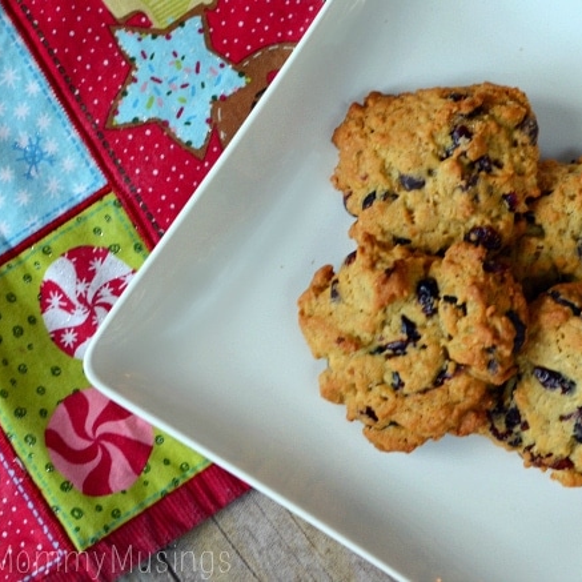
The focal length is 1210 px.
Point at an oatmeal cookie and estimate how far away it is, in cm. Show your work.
Position in the image: (413, 338)
Opposite edges: (309, 344), (522, 333)
Span in the image = sqrt((522 - 309)^2 + (344 - 333)^2) = 213 px
True span ≈ 6.4 cm
Distance from the camera = focal length * true span / span in the image = 1210 * 6.4 / 213 = 36.4 cm
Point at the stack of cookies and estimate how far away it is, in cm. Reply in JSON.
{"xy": [498, 291], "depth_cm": 35.9}
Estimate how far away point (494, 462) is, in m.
0.398
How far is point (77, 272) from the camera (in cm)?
42.4
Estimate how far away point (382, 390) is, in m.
0.369
